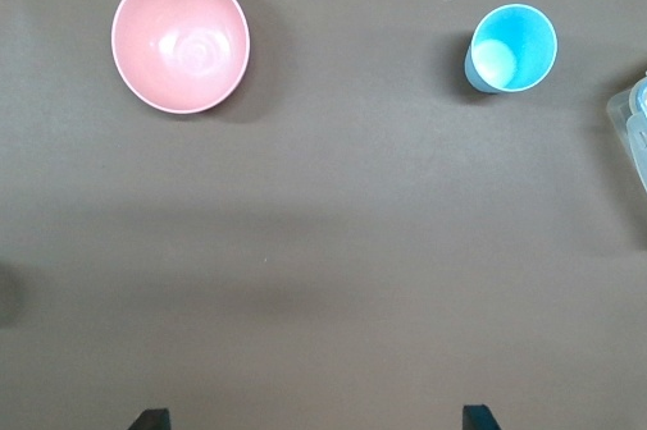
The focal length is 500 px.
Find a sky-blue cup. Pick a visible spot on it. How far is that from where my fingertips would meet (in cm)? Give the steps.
Where the fingertips would meet: pixel (319, 412), depth ≈ 16.4 cm
Sky-blue cup: pixel (511, 51), depth ≈ 51.1 cm
Ahead = object depth − fingertip depth = 51.1 − 16.4 = 34.7 cm
Right of the fingertips ≈ 17.7 cm
Down from the fingertips ≈ -24.7 cm
Distance = √(ahead² + right² + down²) = √(34.7² + 17.7² + (-24.7)²) = 46.1 cm
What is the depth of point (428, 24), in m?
0.517
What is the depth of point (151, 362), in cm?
58.1
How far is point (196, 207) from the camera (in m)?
0.552
